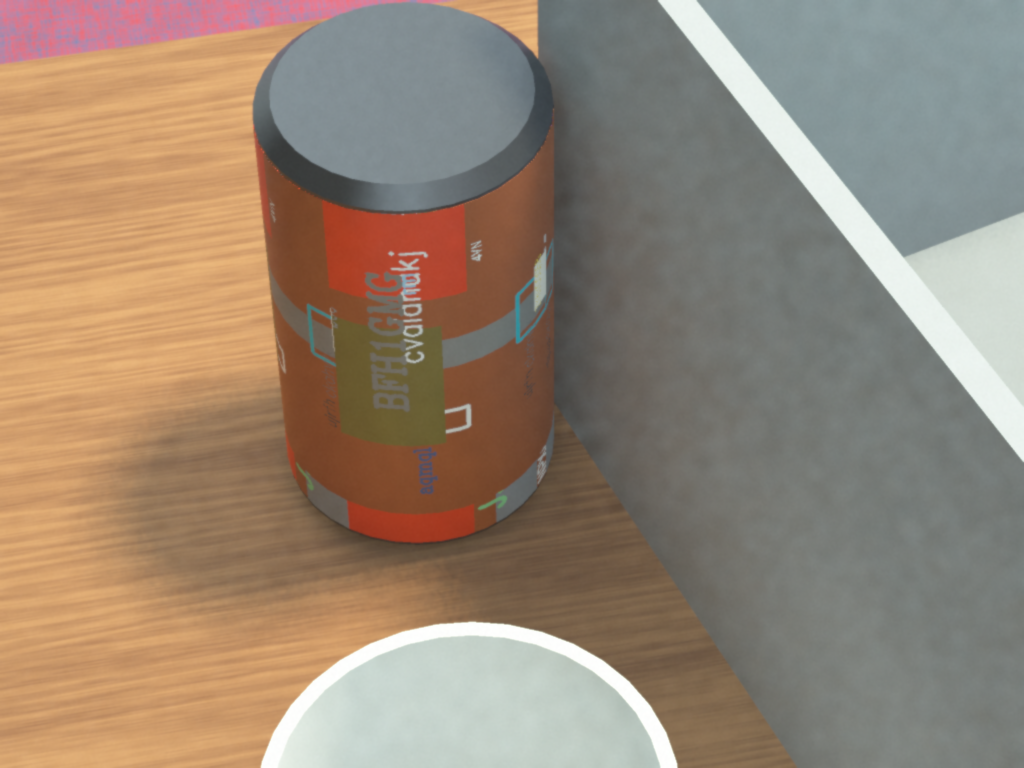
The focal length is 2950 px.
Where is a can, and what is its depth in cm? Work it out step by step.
Pixel: (411, 267)
Edges: (268, 273), (553, 273)
Apparent size = 553 - 268 = 285 px
Physical size ≈ 6.5 cm
Depth = focal length × physical size / apparent size = 2950 × 6.5 / 285 = 67.3 cm
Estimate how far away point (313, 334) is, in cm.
66.6
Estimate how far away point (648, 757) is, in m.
0.571
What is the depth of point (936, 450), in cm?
54.2
